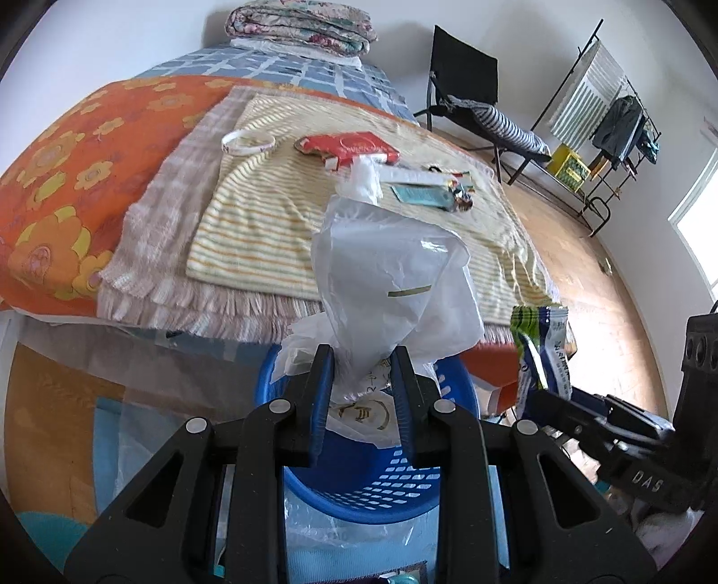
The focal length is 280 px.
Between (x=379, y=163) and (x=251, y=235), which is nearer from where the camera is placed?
(x=251, y=235)

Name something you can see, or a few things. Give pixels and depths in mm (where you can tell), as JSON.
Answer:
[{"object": "crumpled plastic bag", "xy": [395, 287], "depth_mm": 98}, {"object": "sheet", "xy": [67, 170]}, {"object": "basket", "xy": [359, 485], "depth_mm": 359}]

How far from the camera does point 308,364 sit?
4.96 inches

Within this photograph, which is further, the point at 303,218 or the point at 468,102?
the point at 468,102

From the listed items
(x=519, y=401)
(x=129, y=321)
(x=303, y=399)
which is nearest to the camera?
(x=303, y=399)

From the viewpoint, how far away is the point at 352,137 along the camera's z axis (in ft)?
1.244

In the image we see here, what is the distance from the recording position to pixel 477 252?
36.7cm

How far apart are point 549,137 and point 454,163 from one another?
1968 mm

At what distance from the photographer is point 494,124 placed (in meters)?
0.920

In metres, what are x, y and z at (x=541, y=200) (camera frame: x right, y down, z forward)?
(1.510, -0.692, 1.868)

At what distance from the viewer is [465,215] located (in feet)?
1.392

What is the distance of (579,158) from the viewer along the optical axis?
1525 mm

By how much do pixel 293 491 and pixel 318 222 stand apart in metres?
0.259

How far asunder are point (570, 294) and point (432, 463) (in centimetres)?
152.8

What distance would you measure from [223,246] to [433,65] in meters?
1.675

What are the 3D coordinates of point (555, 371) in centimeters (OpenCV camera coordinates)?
(13.3, 6.0, 14.7)

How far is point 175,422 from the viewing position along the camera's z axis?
354 mm

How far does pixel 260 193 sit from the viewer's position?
27.6cm
